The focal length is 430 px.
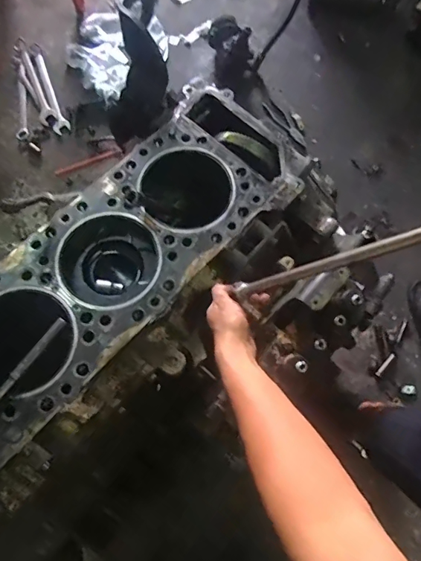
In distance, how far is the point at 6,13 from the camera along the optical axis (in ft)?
4.917

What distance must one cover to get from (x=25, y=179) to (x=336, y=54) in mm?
1234

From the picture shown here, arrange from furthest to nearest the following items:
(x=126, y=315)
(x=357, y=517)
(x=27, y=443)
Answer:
(x=126, y=315), (x=27, y=443), (x=357, y=517)

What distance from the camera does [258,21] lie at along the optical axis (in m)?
1.654

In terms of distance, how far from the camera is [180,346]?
24.40 inches

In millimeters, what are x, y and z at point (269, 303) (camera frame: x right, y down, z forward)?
(85, 34, 623)

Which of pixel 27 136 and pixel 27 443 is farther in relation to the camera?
pixel 27 136

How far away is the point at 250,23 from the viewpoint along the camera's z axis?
161.3 cm

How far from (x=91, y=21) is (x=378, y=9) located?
1.040 m

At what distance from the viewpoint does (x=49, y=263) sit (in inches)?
24.20

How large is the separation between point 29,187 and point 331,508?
142.5 cm

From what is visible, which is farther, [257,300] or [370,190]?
[370,190]

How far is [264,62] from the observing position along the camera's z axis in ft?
5.025

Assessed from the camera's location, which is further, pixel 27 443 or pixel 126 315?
pixel 126 315

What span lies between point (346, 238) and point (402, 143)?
4.071ft

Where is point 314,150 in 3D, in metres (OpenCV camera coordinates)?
(0.358, -0.448, 1.492)

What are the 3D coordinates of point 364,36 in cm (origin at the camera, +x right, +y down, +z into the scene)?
(55.9, -88.6, 157.3)

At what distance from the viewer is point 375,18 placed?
1511 mm

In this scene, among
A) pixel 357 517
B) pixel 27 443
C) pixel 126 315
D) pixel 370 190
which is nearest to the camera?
pixel 357 517

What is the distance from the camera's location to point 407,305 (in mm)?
1337

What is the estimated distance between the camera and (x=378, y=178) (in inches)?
57.63

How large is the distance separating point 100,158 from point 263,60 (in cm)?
67.6

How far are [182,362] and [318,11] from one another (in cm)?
149.8
